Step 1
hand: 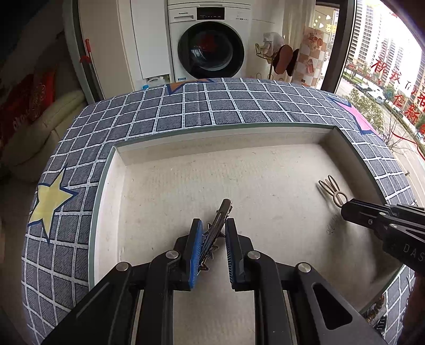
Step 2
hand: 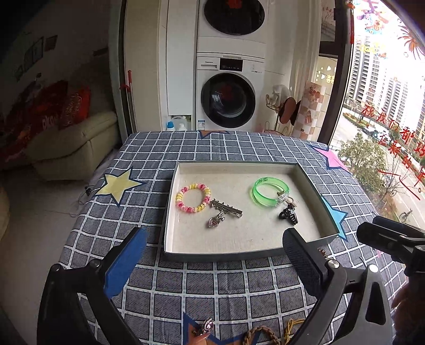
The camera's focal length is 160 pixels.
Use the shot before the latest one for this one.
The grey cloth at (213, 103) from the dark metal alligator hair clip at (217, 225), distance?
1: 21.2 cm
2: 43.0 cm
1: 21.2 cm
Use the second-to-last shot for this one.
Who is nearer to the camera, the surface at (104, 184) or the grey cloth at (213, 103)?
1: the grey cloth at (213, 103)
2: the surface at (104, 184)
2: the surface at (104, 184)
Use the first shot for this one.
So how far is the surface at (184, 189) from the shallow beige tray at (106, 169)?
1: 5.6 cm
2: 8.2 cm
2: 8.2 cm
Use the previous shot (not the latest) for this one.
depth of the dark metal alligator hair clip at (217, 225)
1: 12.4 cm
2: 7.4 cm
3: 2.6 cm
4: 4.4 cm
1: 12.4 cm
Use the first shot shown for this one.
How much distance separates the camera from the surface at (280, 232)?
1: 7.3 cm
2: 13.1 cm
2: 13.1 cm
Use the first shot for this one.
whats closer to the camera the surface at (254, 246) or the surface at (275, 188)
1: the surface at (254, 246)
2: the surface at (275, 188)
1: the surface at (254, 246)
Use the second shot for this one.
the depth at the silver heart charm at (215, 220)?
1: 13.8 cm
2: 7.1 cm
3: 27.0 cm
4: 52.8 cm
3: 27.0 cm
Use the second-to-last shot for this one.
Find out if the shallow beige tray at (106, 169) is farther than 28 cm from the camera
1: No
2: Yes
1: No
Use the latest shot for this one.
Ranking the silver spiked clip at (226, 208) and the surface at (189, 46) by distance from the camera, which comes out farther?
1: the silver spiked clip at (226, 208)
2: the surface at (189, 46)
2: the surface at (189, 46)
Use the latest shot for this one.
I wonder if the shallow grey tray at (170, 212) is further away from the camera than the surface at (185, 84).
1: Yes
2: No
2: No
